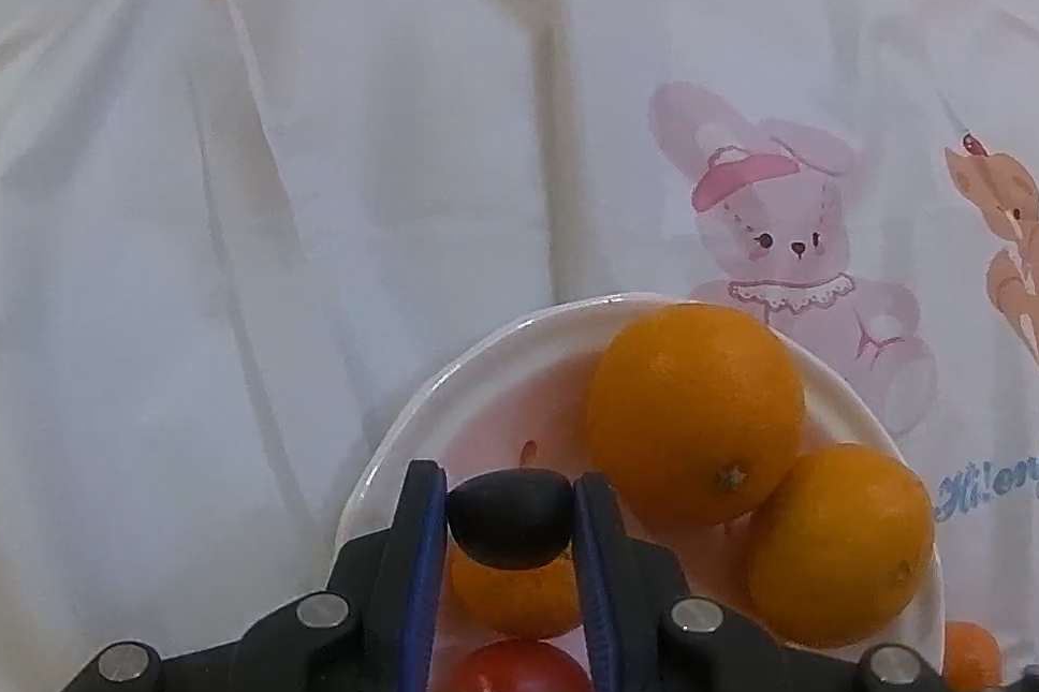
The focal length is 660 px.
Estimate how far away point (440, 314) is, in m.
0.193
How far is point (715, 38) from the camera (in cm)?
27.6
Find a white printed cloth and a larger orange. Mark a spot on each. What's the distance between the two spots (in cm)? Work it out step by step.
White printed cloth: pixel (337, 17), depth ≈ 22.2 cm
Larger orange: pixel (694, 410), depth ≈ 15.8 cm
Difference across the image ≈ 17.3 cm
Depth difference = 22.2 - 15.8 = 6.4 cm
Straight-line distance = √(difference across the image² + depth difference²) = √(17.3² + 6.4²) = 18.4 cm
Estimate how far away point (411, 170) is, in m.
0.208
